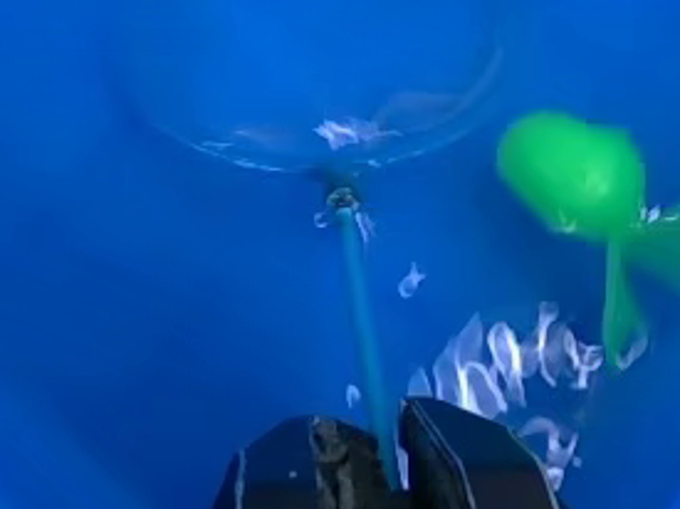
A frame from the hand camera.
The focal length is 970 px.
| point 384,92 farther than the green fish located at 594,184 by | 24 mm |
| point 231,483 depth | 73 mm |
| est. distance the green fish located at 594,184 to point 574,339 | 23 mm |
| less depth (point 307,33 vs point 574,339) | point 574,339 |
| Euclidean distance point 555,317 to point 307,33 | 67 mm |
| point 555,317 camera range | 147 mm |
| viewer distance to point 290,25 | 176 mm |
